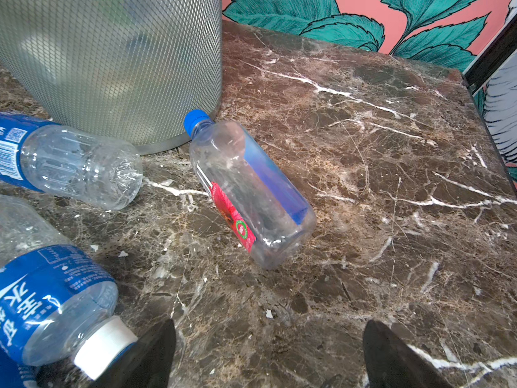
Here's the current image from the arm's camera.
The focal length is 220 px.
Question: Is the white-capped bottle at pixel <39, 294> positioned on the left of my jaws? Answer yes or no.
Answer: Yes.

Question: The blue-labelled bottle at pixel <267, 212> is where the white-capped bottle at pixel <39, 294> has to end up. Which way does it move, left or right?
Answer: Right.

Question: With respect to the picture, does the blue-labelled bottle at pixel <267, 212> head down or up to reach the white-capped bottle at pixel <39, 294>?
Answer: Down.

